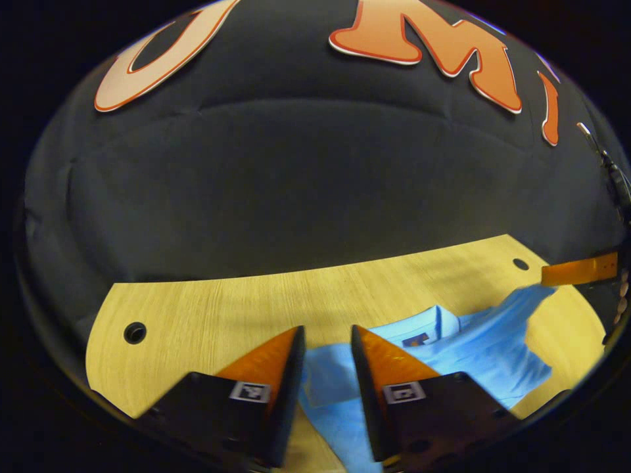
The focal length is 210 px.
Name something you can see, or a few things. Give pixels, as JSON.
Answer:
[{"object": "light blue shirt", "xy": [486, 358]}]

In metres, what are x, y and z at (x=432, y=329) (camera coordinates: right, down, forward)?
(0.166, 0.151, 0.238)

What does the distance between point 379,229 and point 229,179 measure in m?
0.239

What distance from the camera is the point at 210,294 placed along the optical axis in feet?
1.059

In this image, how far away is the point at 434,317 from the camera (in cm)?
25.6

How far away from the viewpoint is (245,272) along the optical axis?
0.352m

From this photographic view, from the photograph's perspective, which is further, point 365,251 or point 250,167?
point 365,251

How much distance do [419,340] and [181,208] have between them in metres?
0.384

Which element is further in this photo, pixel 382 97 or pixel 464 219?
pixel 464 219

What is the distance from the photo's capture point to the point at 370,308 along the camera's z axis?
0.296 meters

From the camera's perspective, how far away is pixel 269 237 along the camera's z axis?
0.305 m

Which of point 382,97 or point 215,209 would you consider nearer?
point 382,97

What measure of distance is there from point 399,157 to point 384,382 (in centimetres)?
27.4

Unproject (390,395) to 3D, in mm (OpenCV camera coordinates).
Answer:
(28, 71, 55)

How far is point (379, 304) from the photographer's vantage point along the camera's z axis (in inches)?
11.90

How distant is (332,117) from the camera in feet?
0.672

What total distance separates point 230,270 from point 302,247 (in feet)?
0.451

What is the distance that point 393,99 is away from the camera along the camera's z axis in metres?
0.192
